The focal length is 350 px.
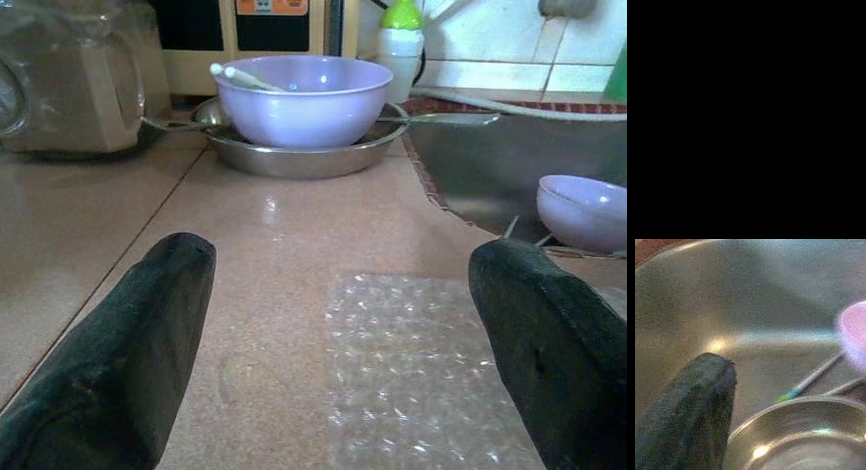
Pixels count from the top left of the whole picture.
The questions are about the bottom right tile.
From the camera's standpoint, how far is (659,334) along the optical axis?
366 millimetres

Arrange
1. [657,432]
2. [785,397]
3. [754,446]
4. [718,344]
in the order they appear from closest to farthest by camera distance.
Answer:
1. [657,432]
2. [754,446]
3. [785,397]
4. [718,344]

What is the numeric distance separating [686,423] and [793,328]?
1.123ft

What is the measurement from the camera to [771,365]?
0.386 metres

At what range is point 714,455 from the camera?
8.2 cm

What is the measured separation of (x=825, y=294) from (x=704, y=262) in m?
0.134

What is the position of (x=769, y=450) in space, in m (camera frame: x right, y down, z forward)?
(0.017, 0.084, 0.312)

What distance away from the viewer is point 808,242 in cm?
35.1

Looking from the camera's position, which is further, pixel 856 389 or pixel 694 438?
pixel 856 389

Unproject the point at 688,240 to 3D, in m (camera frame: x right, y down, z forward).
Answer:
(-0.064, -0.120, 0.375)

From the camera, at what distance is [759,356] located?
39.7 cm

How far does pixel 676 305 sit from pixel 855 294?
0.190 metres

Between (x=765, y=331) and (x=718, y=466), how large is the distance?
328 mm

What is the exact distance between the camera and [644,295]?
0.348 metres

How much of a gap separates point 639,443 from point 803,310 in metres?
0.344

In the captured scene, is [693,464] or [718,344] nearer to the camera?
[693,464]

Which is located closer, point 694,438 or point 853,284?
point 694,438

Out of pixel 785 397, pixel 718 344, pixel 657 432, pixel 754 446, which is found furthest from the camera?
pixel 718 344

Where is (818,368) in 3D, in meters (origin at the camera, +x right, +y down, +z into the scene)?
(0.073, 0.015, 0.372)

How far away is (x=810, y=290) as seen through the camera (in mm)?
379

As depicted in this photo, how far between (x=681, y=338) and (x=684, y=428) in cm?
32.8

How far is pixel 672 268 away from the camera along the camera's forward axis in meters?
0.369

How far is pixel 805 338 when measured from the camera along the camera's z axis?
39.8cm
